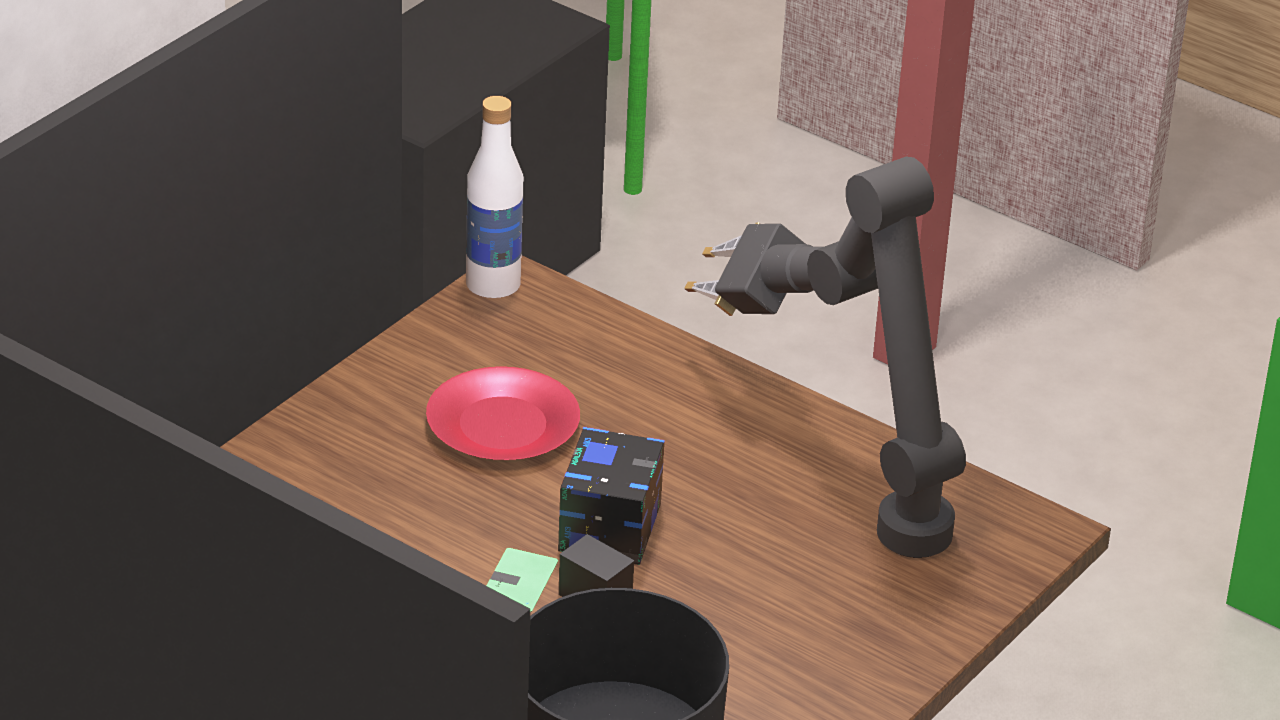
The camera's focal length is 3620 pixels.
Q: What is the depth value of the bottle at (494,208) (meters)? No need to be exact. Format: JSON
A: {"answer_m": 3.9}
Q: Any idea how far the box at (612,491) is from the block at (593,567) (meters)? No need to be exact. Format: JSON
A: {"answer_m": 0.1}
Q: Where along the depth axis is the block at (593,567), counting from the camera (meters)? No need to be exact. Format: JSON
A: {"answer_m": 3.5}
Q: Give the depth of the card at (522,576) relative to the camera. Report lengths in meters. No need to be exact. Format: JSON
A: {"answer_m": 3.6}
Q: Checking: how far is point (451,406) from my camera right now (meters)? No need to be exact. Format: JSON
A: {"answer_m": 3.8}
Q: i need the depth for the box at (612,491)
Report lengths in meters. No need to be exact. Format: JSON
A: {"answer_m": 3.5}
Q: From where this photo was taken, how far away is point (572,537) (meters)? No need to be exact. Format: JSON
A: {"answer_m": 3.6}
